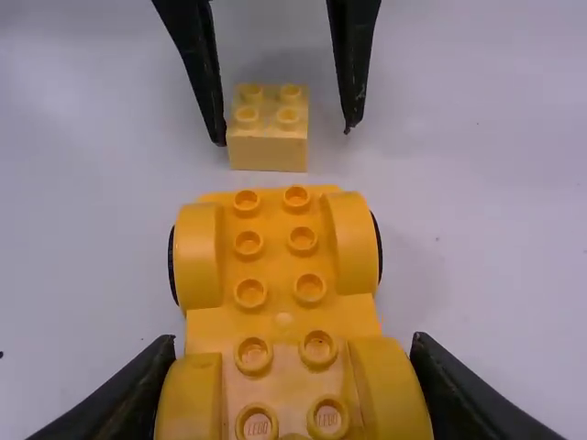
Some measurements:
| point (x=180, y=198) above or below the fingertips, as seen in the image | above |
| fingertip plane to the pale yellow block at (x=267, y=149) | 7.5 centimeters |
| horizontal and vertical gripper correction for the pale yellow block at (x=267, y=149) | 1.2 centimeters left, 3.6 centimeters up |
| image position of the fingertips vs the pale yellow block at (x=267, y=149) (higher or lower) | lower |
